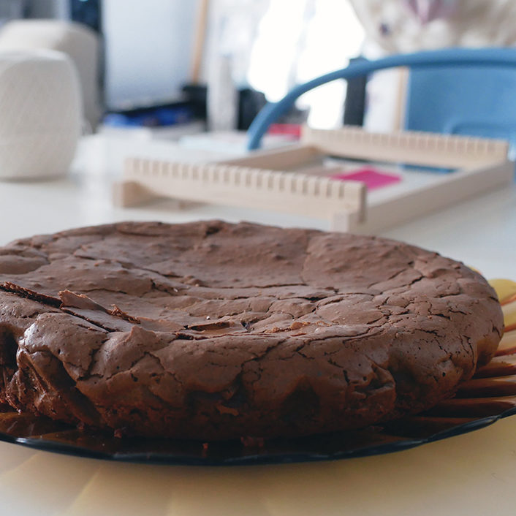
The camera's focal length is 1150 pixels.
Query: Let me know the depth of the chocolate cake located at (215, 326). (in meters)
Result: That's 0.544 m.
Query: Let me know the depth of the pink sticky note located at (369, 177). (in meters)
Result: That's 0.961 m.
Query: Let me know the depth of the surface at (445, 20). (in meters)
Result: That's 1.164 m.
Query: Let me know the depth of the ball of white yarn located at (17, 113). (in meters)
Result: That's 0.930 m.
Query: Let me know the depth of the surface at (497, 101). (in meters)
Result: That's 1.212 m.
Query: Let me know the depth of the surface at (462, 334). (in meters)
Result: That's 0.542 m.
